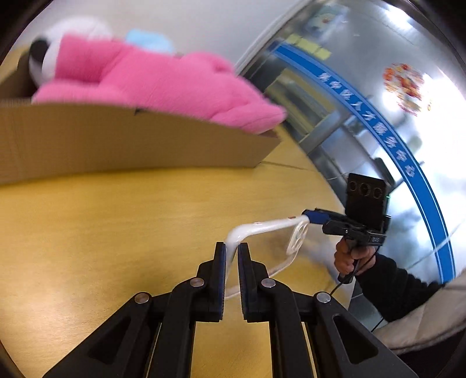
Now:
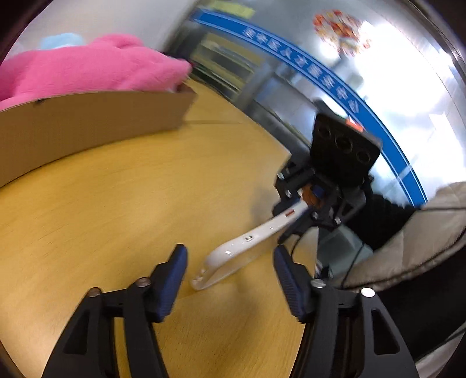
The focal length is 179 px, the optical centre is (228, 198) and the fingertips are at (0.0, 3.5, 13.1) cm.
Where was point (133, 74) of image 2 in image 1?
[232, 107]
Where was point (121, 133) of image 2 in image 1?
[206, 161]
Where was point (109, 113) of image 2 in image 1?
[204, 141]
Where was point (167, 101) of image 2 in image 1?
[254, 143]
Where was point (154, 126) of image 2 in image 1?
[236, 161]
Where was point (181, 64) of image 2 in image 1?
[276, 111]
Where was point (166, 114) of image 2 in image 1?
[250, 153]
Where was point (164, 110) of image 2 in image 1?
[250, 150]
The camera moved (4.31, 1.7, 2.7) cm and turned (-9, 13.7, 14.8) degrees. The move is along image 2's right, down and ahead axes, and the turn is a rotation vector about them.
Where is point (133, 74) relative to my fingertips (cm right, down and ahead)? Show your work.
In image 1: (232, 107)
Lens distortion: too large to triangulate
Depth ≈ 18.2 cm
Right of the camera ≈ -13.6 cm
Down from the camera ≈ -17.7 cm
From the fingertips = (right, down, depth) - fingertips = (-13.6, -17.7, 18.2) - (0.0, 3.5, 13.1) = (-13.6, -21.2, 5.1) cm
Is that point where the fingertips would close? no
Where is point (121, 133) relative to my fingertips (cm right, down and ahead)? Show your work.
In image 1: (206, 161)
Lens distortion: too large to triangulate
Depth ≈ 22.0 cm
Right of the camera ≈ -16.1 cm
Down from the camera ≈ -9.6 cm
From the fingertips = (right, down, depth) - fingertips = (-16.1, -9.6, 22.0) - (0.0, 3.5, 13.1) = (-16.1, -13.1, 8.9) cm
Is that point where the fingertips would close? no
